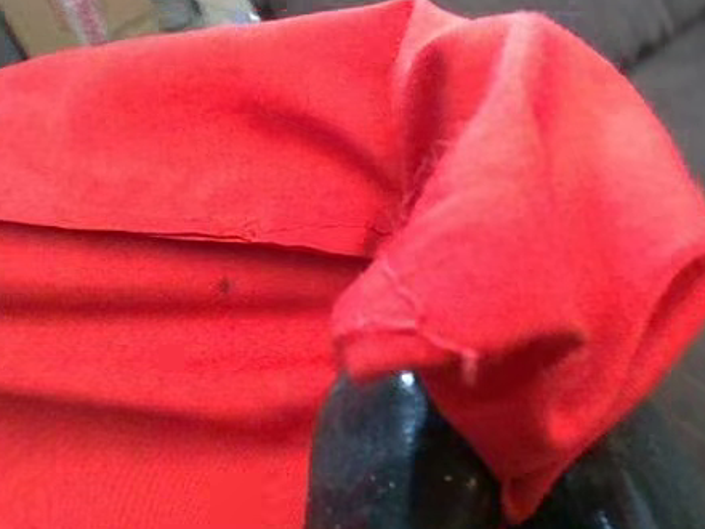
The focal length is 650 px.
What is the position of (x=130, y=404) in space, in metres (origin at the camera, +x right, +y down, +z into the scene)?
(-0.038, 0.024, 0.112)

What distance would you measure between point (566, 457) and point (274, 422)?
0.06 metres

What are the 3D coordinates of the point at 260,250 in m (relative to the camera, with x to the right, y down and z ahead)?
(-0.015, -0.002, 0.105)

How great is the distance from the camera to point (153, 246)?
11.1 cm

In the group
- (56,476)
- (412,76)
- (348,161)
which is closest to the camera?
(412,76)

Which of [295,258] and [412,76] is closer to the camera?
[412,76]

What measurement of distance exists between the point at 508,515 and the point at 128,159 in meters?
0.08

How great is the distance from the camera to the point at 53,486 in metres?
0.12

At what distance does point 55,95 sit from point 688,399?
1.356 ft

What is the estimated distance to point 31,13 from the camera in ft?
3.29

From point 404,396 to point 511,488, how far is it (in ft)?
0.04

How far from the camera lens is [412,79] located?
7.4 cm

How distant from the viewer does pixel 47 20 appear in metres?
1.02

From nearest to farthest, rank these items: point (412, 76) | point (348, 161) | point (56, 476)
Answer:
point (412, 76) < point (348, 161) < point (56, 476)

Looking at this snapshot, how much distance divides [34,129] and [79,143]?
12 mm

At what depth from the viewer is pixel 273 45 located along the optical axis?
0.10 m

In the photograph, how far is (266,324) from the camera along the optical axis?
0.351ft

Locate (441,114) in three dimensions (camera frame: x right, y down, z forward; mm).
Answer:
(10, -16, 71)

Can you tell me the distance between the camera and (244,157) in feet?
0.35

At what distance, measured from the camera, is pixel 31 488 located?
123 mm

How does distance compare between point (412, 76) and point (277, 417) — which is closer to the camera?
point (412, 76)

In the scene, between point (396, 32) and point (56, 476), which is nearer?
point (396, 32)
